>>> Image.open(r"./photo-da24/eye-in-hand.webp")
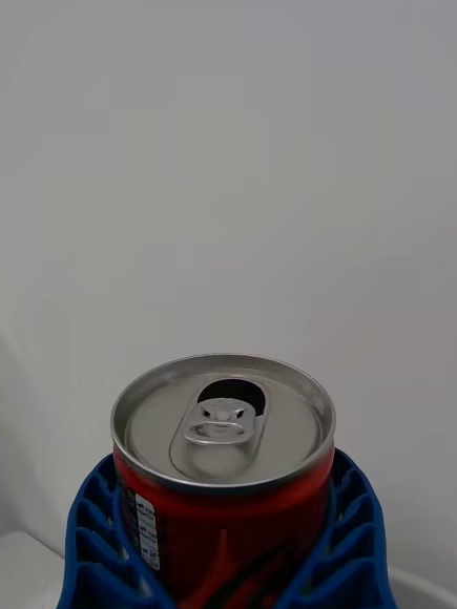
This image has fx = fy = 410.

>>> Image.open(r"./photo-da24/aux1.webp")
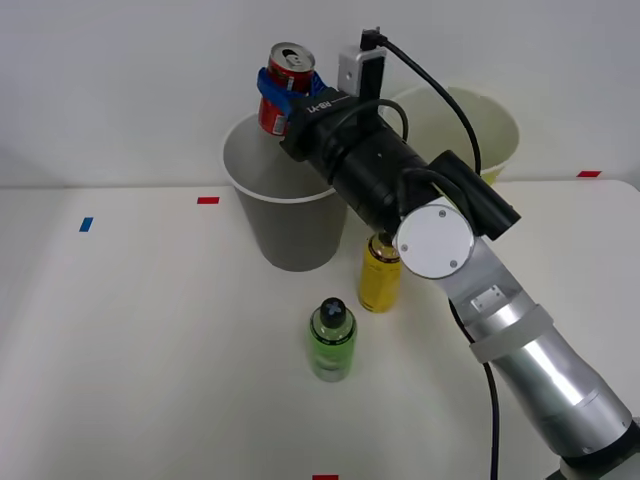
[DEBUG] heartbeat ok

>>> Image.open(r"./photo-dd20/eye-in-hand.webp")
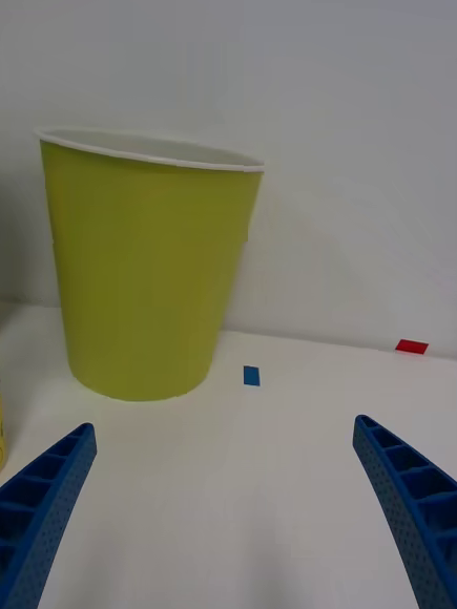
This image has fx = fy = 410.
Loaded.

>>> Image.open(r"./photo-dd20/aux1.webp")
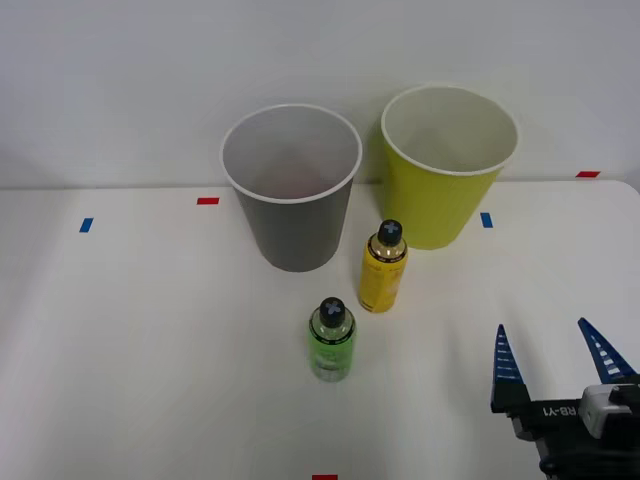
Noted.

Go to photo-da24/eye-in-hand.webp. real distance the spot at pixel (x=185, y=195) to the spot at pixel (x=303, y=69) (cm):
11.4
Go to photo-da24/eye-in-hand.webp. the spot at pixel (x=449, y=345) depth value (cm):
21.4
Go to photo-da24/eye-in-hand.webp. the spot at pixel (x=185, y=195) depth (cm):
30.1
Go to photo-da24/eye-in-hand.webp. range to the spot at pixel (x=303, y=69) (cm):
23.2
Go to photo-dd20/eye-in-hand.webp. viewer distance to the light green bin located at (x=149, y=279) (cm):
34.3
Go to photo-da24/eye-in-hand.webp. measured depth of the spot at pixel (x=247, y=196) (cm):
27.0
